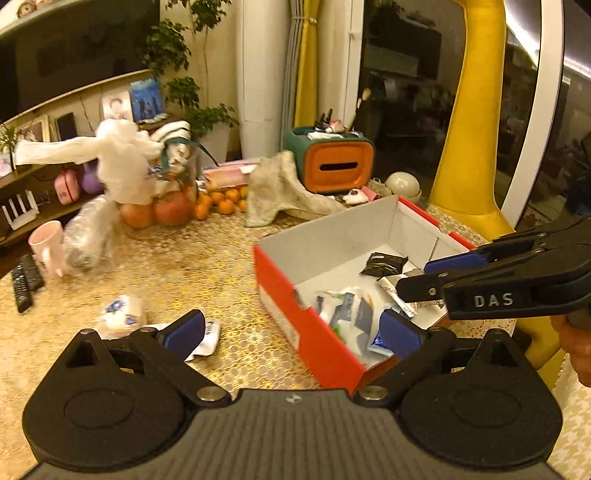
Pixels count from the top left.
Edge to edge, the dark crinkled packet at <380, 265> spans four centimetres.
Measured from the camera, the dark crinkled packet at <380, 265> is forty-three centimetres away.
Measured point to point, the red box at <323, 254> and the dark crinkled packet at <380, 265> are ten centimetres apart.
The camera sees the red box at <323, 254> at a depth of forty-three centimetres.
